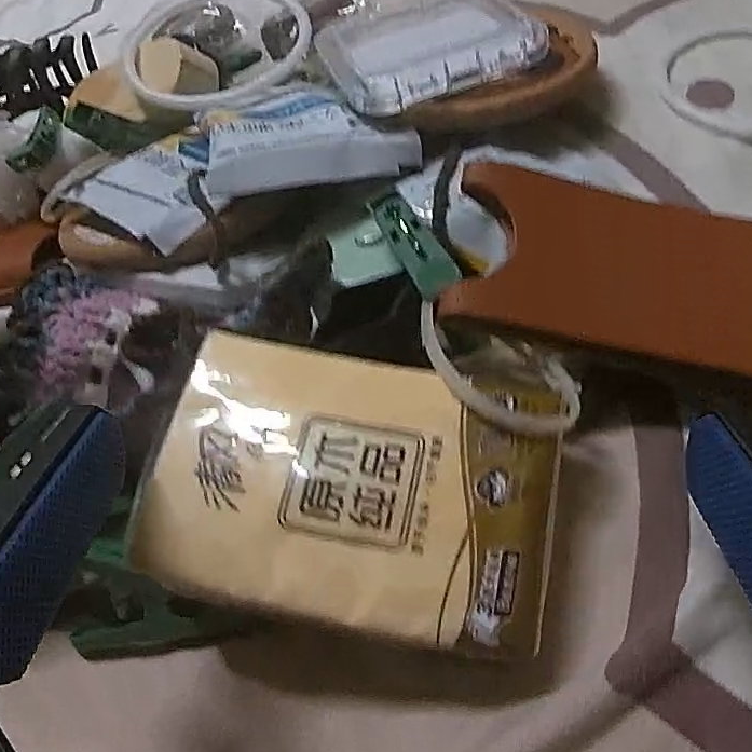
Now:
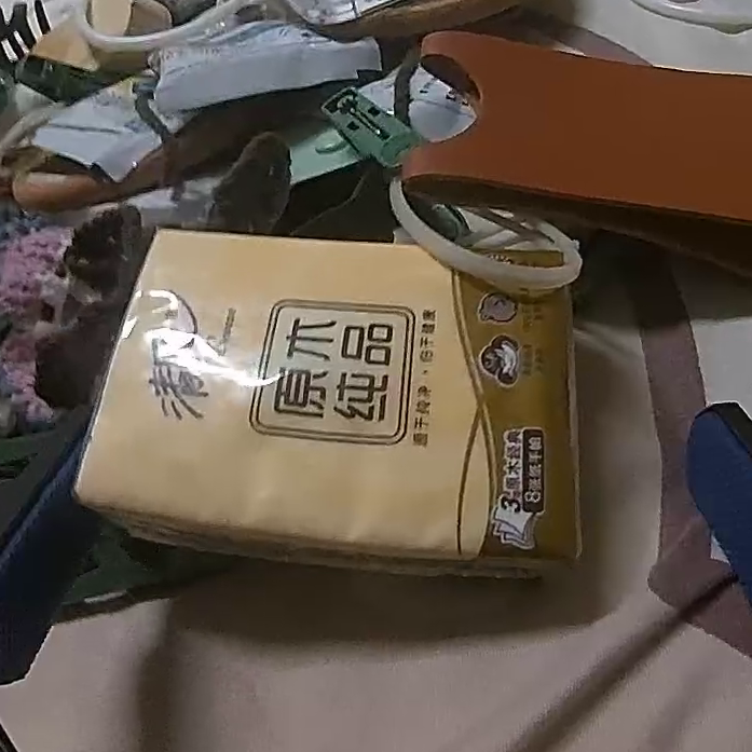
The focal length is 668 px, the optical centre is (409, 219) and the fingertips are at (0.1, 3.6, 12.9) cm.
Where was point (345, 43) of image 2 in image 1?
[389, 135]
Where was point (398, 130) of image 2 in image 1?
[435, 252]
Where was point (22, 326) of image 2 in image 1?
[74, 393]
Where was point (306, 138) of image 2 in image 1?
[348, 226]
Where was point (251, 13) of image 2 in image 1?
[298, 77]
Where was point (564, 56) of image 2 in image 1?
[594, 192]
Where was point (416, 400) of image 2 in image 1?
[418, 515]
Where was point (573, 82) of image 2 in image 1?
[599, 223]
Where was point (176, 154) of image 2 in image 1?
[221, 232]
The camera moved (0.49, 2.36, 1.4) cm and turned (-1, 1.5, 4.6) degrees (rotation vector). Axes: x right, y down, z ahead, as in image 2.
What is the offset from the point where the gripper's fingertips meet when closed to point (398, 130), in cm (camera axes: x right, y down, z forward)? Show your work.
In image 1: (435, 252)
Lens distortion: small
Without the rotation = (435, 252) rotated by (1, -1.5, -4.6) degrees = (420, 239)
Disparity in y = 239 − 130 = 109 px
Pixels from centre = 239 − 219 = 20 px
Depth = (focal length × move down − pixels from centre × move ahead) / disparity = (668 × 2.36 − 20 × 1.4) / 109 = (1576.48 − 28) / 109 = 1548.48 / 109 = 14.2 cm
Right of the camera = (x − centre x) × depth / focal length = (398 − 409) × 14.2 / 668 = -0.2 cm
Down from the camera = (y − centre y) × depth / focal length = (130 − 219) × 14.2 / 668 = -1.9 cm
From the fingertips = (right, down, depth) − fingertips = (-0.2, -1.9, 14.2) − (0.1, 3.6, 12.9) = (-0.3, -5.5, 1.3) cm
Between the fingers? no
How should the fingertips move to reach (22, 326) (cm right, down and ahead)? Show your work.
In image 1: (74, 393)
Lens distortion: too large to triangulate
Estimated depth ≈ 14.4 cm
Right of the camera ≈ -9.6 cm
Down from the camera ≈ 2.6 cm
From the fingertips = (right, down, depth) − fingertips = (-9.6, 2.6, 14.4) − (0.1, 3.6, 12.9) = (-9.7, -1.0, 1.5) cm
Between the fingers? no
